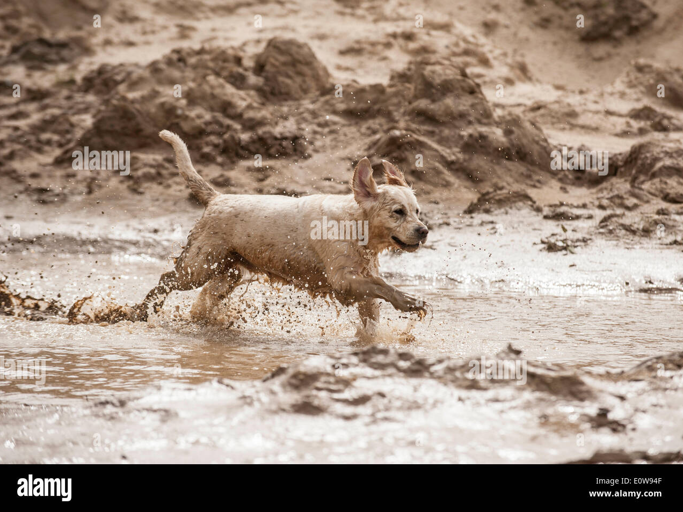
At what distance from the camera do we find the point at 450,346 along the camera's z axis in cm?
598

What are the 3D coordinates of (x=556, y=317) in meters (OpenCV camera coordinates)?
(1.98, 0.57, 7.05)

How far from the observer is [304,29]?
2053 cm

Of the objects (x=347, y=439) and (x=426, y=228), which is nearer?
(x=347, y=439)

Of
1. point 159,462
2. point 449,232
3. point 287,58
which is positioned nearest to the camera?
point 159,462

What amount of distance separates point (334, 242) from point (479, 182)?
23.1 ft

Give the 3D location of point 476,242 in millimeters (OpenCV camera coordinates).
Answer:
(1787, -174, 10146)

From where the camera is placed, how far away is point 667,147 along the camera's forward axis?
41.3 ft

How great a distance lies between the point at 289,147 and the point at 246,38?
23.2 feet

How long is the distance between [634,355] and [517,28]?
21.1 m

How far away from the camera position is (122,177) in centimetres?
1380

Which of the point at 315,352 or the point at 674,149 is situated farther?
the point at 674,149

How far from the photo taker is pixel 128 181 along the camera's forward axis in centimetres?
1363

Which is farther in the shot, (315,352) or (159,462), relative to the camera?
(315,352)

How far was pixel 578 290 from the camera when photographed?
27.5 feet

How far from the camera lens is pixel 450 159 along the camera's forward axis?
1284cm

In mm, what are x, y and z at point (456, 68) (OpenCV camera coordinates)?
(2099, -3420, 13975)

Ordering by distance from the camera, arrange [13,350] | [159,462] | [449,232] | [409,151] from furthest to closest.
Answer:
1. [409,151]
2. [449,232]
3. [13,350]
4. [159,462]

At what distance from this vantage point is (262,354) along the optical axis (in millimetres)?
5764

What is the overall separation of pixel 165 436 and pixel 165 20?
20.9 meters

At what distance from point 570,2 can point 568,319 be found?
68.7 feet

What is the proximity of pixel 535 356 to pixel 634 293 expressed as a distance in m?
3.20

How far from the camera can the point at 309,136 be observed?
14.0m
